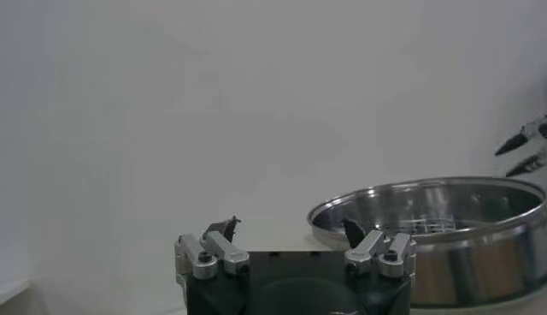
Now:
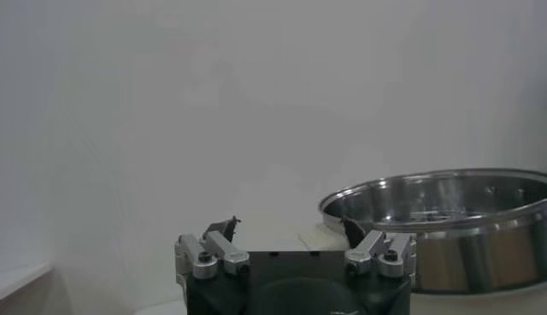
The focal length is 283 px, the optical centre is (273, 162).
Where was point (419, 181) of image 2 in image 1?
[407, 189]
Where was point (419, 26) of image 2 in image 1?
[404, 36]
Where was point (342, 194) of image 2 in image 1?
[331, 204]
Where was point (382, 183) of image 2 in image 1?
[371, 192]
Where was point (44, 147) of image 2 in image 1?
[25, 158]
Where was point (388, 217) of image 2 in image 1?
[377, 226]
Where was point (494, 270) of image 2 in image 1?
[482, 282]
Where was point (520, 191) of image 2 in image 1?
[505, 199]
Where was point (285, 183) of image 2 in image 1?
[274, 192]
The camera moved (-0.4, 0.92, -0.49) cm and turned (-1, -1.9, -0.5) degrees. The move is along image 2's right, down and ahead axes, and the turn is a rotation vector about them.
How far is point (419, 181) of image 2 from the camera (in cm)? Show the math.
Match in image 1: (407, 189)
Lens distortion: small
Without the rotation = (407, 189) rotated by (1, 1.9, 0.5) degrees = (418, 186)
Shift in y = 186 − 181 = 5 px, too small to triangulate
Depth by eye ≈ 52.3 cm
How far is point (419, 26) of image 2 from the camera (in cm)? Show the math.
Match in image 1: (404, 36)
Lens distortion: small
Without the rotation = (404, 36) rotated by (1, 1.9, 0.5) degrees = (418, 29)
Shift in y = 29 − 26 = 3 px, too small to triangulate
Depth by eye ≈ 74.5 cm
